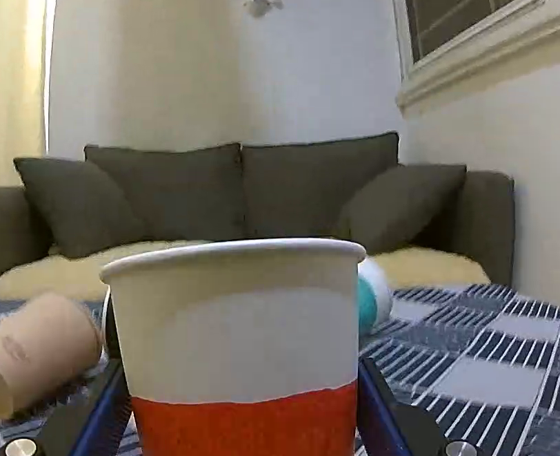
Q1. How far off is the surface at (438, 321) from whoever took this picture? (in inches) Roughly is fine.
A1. 16 in

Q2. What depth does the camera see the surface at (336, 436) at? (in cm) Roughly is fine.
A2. 9 cm

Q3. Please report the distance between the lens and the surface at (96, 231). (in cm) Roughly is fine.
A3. 104 cm

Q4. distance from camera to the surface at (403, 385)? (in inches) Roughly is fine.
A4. 11 in

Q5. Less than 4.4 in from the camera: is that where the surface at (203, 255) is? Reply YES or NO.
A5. YES

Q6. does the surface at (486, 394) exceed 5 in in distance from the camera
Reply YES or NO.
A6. YES

